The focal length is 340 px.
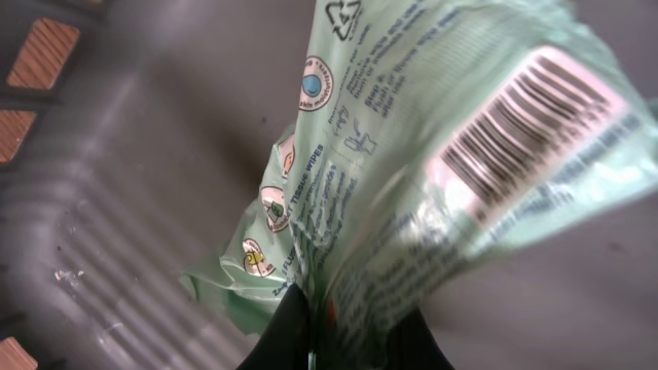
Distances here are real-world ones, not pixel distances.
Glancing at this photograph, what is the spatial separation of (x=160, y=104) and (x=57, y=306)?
0.383ft

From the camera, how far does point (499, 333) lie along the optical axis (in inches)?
4.77

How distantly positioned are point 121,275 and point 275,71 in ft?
0.390

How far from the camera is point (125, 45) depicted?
0.119m

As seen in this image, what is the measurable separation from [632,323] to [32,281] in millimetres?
246

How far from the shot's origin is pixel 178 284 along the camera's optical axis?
0.486 ft

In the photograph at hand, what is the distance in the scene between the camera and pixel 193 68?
122 mm

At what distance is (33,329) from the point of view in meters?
0.152

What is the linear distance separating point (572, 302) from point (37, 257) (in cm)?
22.6

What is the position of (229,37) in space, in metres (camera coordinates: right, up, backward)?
(-0.035, 0.052, -0.116)

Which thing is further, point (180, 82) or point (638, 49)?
point (180, 82)

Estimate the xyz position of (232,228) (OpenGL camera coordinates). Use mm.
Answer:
(-39, -17, -135)

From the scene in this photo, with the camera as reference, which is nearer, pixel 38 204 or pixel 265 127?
pixel 265 127

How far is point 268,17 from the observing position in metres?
0.112

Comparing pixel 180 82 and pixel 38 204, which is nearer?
pixel 180 82

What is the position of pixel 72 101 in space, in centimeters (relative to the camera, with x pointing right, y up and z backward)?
(-9.9, 3.3, -12.7)

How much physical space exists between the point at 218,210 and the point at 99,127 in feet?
0.193

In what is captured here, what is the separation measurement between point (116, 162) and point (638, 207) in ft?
0.616

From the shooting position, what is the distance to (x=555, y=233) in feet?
0.354

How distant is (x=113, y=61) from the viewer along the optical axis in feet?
0.400

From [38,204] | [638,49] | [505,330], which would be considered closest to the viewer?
[638,49]

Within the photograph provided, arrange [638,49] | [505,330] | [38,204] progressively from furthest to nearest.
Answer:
[38,204]
[505,330]
[638,49]

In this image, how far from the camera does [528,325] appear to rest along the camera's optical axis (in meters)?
0.118
